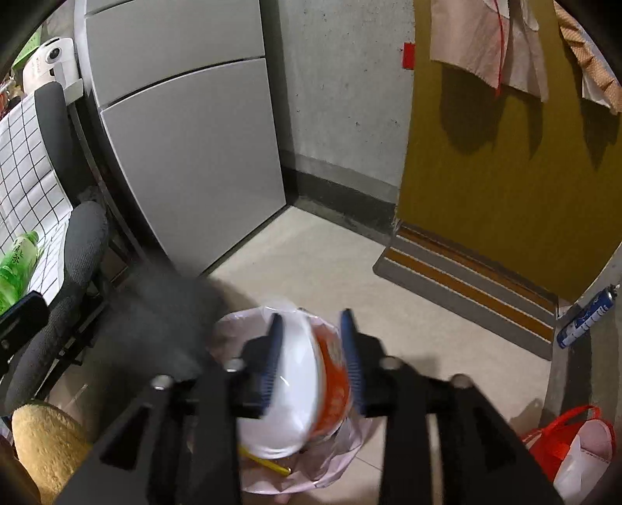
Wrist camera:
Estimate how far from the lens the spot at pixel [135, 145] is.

~379mm.

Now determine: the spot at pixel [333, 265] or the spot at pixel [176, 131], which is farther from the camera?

The spot at pixel [333, 265].

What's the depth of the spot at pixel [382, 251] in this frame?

~767mm.

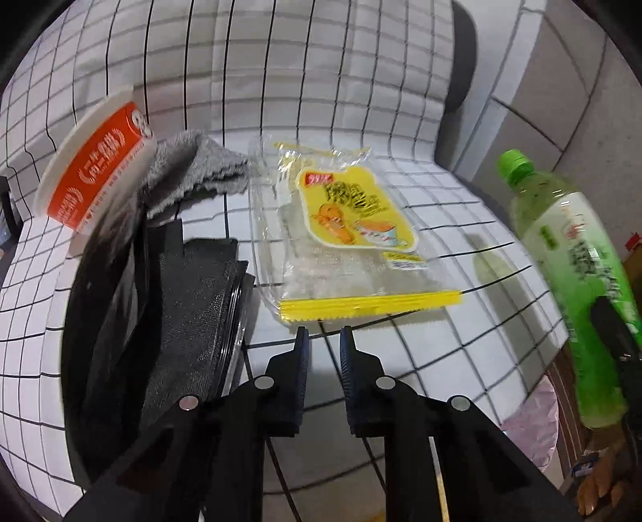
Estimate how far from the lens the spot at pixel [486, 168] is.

~417mm.

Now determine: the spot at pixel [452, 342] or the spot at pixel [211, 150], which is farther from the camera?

The spot at pixel [211, 150].

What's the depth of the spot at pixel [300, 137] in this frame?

~280mm.

